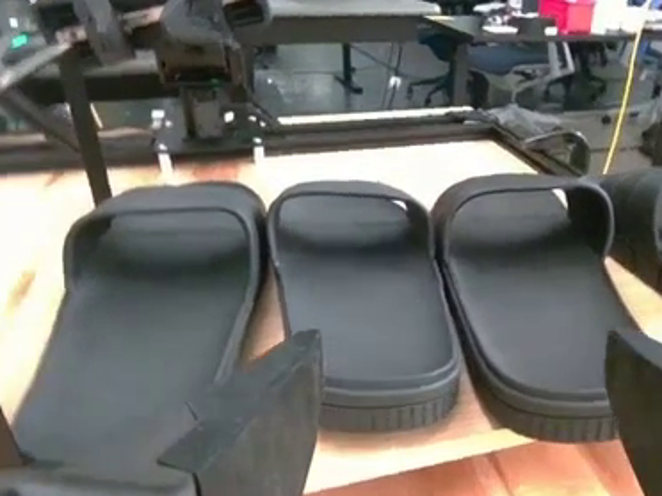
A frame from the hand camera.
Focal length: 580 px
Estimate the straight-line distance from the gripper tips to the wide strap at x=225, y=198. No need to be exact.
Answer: It's 27 cm.
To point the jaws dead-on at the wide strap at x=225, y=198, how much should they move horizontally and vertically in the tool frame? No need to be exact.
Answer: Go 12 cm to the left and 3 cm down.
